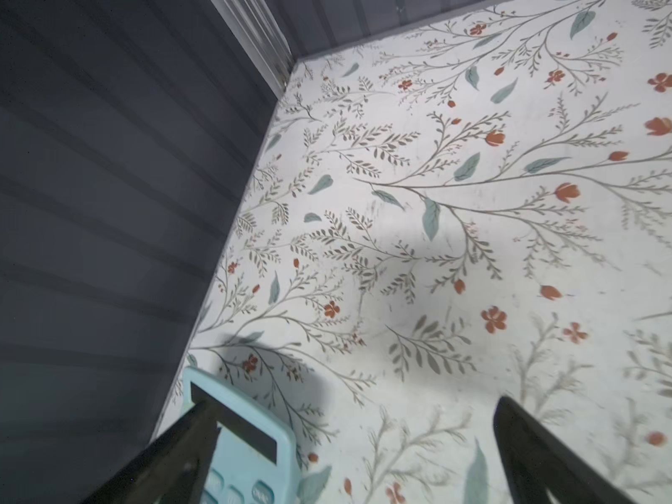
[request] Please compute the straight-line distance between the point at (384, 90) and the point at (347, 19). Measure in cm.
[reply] 15.8
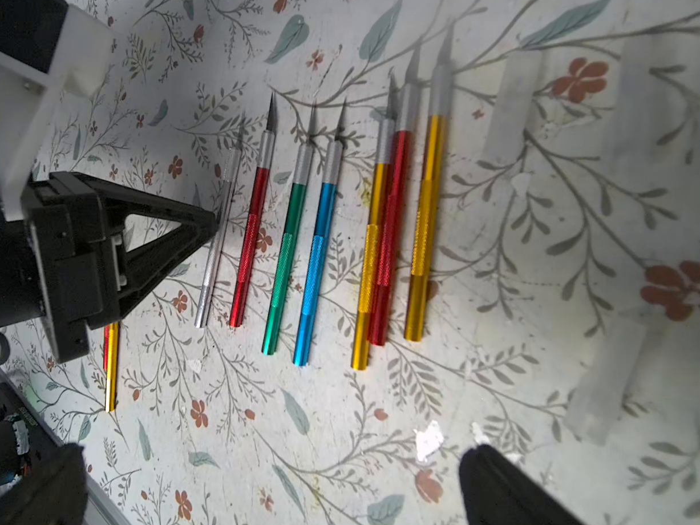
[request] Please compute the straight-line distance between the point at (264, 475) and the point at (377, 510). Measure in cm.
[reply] 7.1
